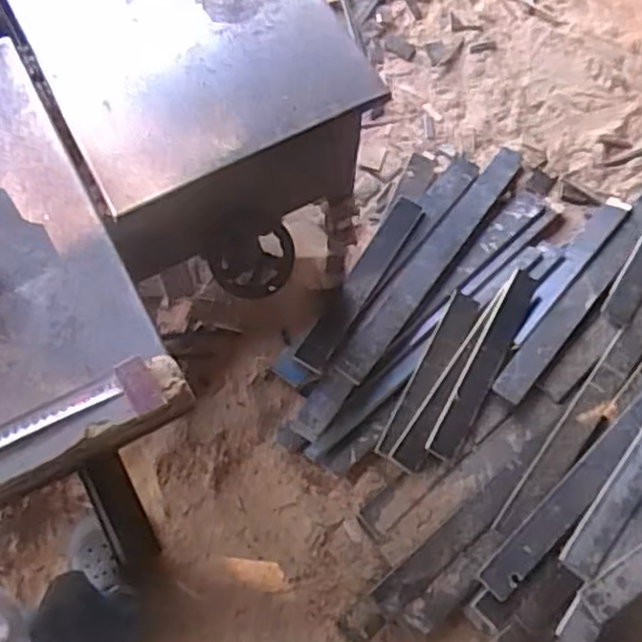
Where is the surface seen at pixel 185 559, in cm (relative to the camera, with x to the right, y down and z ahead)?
(-27.1, 47.5, 142.3)

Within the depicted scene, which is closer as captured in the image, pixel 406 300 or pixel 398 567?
pixel 398 567

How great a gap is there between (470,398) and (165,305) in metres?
0.663

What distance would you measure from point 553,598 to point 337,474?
0.472 metres

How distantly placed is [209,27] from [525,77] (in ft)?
3.750

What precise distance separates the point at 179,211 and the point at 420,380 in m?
0.711

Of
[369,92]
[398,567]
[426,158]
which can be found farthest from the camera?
[426,158]

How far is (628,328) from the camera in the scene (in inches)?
62.02

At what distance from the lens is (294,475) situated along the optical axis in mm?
1461

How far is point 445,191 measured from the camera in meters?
1.688

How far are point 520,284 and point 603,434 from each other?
37.3cm

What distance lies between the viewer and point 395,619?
1.385 metres

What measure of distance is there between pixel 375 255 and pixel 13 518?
90.7 cm

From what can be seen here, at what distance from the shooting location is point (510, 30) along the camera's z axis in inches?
73.39

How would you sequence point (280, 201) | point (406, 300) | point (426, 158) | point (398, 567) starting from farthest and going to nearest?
point (426, 158), point (406, 300), point (398, 567), point (280, 201)

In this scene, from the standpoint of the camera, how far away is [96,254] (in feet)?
2.734

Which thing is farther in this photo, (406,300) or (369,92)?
(406,300)

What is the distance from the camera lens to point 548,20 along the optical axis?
1884mm

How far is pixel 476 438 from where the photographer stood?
1.494m

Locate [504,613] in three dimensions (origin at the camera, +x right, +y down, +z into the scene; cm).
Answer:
(34.3, 54.7, 133.6)

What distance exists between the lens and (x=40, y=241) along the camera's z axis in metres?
0.826

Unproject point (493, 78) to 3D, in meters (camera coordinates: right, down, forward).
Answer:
(0.439, -0.617, 1.822)

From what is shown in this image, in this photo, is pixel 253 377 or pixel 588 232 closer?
pixel 253 377
